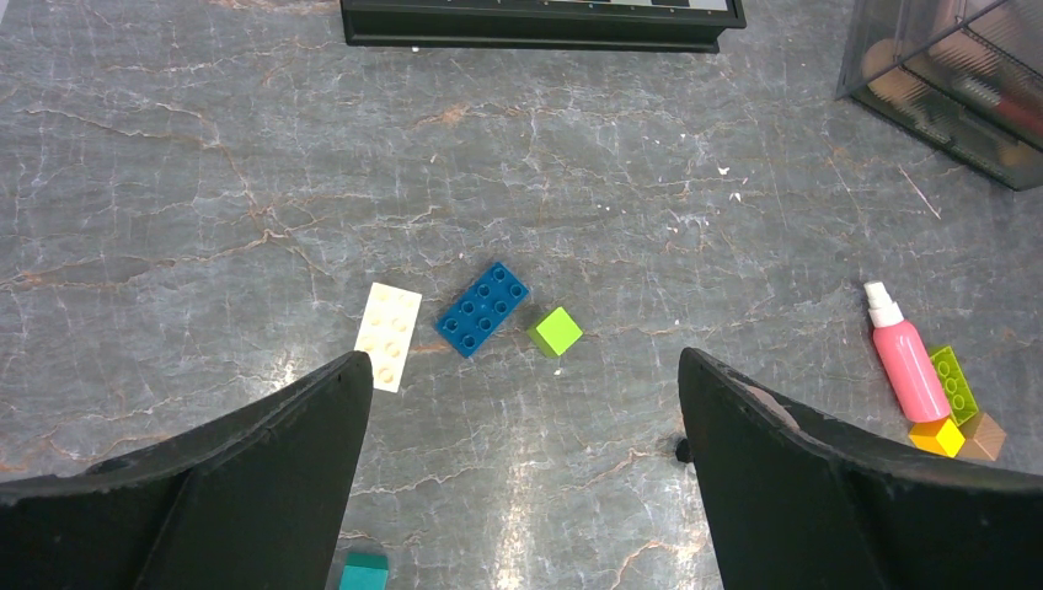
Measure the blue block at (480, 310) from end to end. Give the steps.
Physical span ≈ 6.3 cm
Opposite edges: (450, 342), (513, 275)
Span in pixels = √((513 - 450)² + (342 - 275)²) = 92 px
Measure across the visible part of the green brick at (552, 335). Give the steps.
Physical span ≈ 2.8 cm
Opposite edges: (539, 346), (572, 320)
Span in pixels = √((572 - 539)² + (346 - 320)²) = 42 px
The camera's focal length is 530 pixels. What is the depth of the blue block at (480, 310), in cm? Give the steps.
Distance from the camera = focal length · physical span / span in pixels = 530 · 6.3 / 92 = 36.3 cm
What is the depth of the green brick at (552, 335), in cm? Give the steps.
Distance from the camera = focal length · physical span / span in pixels = 530 · 2.8 / 42 = 35.3 cm
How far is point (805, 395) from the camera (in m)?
0.44
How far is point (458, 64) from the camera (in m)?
0.39
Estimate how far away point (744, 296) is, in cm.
43.6
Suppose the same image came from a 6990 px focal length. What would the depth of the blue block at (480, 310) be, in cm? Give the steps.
Distance from the camera = focal length · physical span / span in pixels = 6990 · 6.3 / 92 = 478.7 cm
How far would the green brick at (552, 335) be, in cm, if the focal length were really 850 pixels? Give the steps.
Distance from the camera = focal length · physical span / span in pixels = 850 · 2.8 / 42 = 56.7 cm
